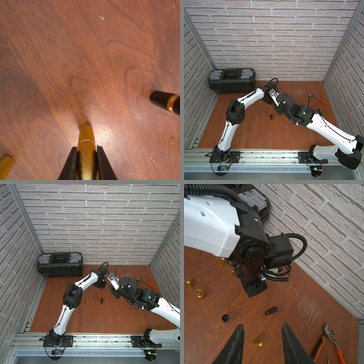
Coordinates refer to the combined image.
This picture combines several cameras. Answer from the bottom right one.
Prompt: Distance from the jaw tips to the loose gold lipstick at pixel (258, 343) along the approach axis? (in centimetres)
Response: 13 cm

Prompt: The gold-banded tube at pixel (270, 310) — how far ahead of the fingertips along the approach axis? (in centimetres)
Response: 21 cm

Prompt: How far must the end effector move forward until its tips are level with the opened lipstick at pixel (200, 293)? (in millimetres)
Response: 203 mm

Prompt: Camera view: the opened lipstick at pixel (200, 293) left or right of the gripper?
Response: left

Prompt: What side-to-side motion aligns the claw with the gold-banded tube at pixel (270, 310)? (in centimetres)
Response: 2 cm to the right

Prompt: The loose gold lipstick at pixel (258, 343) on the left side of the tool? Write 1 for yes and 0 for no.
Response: 1

